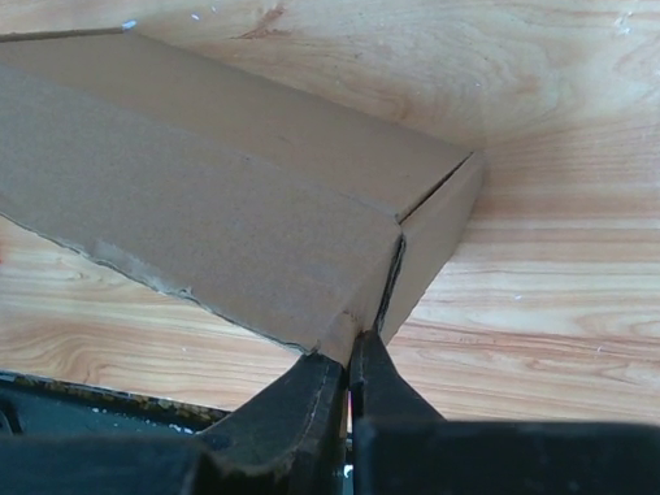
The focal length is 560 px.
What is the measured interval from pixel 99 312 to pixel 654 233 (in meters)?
0.306

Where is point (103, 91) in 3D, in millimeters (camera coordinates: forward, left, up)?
(185, 72, 50)

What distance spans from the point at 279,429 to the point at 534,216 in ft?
0.547

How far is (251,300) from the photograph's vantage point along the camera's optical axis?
12.6 centimetres

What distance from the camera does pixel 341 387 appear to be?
0.105 metres

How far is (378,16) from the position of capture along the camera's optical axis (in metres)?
0.218

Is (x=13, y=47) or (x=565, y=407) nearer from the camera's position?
(x=13, y=47)

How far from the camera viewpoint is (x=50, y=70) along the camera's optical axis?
193 millimetres

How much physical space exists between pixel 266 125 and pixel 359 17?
66mm

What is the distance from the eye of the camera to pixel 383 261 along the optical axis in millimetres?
141

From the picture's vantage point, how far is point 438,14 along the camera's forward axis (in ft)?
0.683

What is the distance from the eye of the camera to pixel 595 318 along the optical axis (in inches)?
8.57

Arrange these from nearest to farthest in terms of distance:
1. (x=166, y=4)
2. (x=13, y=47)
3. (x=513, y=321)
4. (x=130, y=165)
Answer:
(x=130, y=165) → (x=13, y=47) → (x=513, y=321) → (x=166, y=4)

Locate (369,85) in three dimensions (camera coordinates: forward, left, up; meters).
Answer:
(0.229, -0.017, 0.066)

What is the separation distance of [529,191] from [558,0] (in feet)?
0.223

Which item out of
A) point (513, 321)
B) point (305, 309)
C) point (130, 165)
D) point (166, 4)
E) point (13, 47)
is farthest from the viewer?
point (166, 4)

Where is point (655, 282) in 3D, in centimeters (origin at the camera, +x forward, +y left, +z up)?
(20.3, -12.5, -1.3)

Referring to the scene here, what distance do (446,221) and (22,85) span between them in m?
0.141

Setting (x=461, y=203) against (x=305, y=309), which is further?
(x=461, y=203)

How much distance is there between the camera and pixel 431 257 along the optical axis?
18.2cm

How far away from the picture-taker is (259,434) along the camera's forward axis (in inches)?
3.03

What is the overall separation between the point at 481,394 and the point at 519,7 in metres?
0.164

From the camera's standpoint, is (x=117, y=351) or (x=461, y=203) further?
(x=117, y=351)
